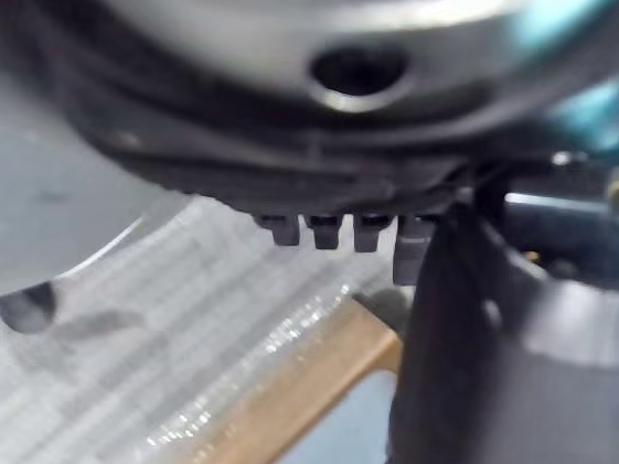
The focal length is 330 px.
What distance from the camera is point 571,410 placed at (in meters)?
0.042

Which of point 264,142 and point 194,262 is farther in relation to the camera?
point 194,262

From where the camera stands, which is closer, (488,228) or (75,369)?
(488,228)

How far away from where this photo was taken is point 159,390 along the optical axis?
643mm

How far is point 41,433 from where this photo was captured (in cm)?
60.2

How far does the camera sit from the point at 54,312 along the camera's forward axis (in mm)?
569

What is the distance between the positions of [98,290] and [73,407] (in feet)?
0.754

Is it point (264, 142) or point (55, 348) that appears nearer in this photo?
point (264, 142)

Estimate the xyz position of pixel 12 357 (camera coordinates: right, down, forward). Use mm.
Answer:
(-485, 208, 567)

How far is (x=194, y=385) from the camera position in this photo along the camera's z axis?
0.660 metres

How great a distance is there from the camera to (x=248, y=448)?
0.493 meters

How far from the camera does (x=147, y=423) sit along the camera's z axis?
0.651 meters

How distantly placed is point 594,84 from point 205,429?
68.8 cm

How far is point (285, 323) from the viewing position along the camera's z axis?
65.9cm

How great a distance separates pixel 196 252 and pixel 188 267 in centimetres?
3.0

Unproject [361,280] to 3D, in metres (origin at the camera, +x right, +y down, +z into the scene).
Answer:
(0.104, 0.098, 0.653)

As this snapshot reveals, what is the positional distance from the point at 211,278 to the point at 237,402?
0.229 meters

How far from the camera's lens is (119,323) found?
599 millimetres

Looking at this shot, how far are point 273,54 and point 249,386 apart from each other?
63.9 cm

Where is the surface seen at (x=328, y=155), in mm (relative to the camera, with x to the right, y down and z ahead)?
(3, -12, 52)

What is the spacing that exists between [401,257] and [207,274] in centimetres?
56.6
